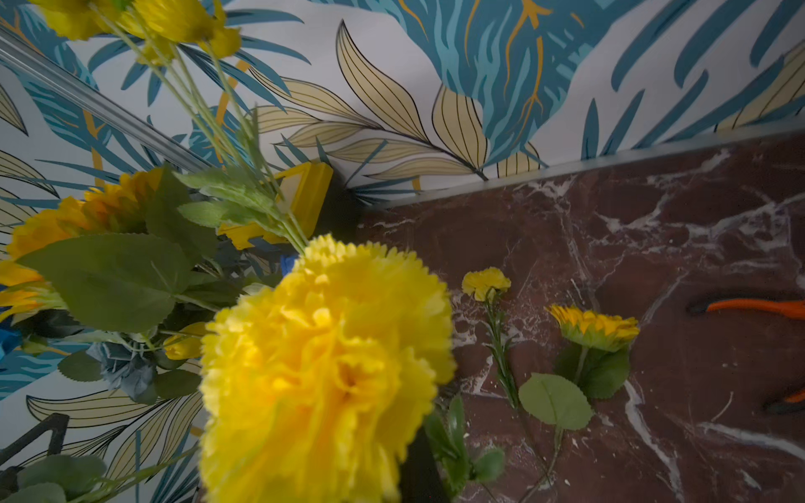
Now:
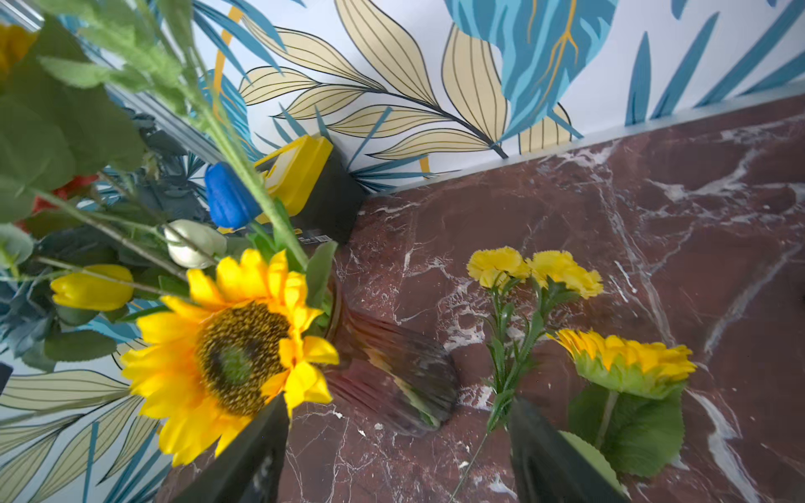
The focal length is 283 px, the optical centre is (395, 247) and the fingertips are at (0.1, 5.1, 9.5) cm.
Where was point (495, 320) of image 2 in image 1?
[490, 325]
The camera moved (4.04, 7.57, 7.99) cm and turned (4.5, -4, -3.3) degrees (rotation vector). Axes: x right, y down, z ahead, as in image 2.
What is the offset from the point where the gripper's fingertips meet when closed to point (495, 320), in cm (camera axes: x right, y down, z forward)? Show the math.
Same point in image 1: (490, 325)
Lens distortion: small
Corrected for the turn = (490, 325) rotated by (-4.5, 4, 3.3) degrees = (510, 358)
Shift in y = 358 - 320 = 38 px
Pixels from centre = 358 - 247 = 111 px
Depth = (focal length * move down - pixels from centre * move ahead) / shift = (283 * 7.57 - 111 * 7.99) / 38 = (2142.31 - 886.89) / 38 = 1255.42 / 38 = 33.0 cm
Right of the camera ≈ 11.6 cm
Down from the camera ≈ 7.9 cm
From the fingertips = (right, down, depth) - fingertips = (11.6, 7.9, 33.0) - (0.1, 5.1, 9.5) = (11.5, 2.8, 23.5) cm
Would closing now pinch that exact spot? no
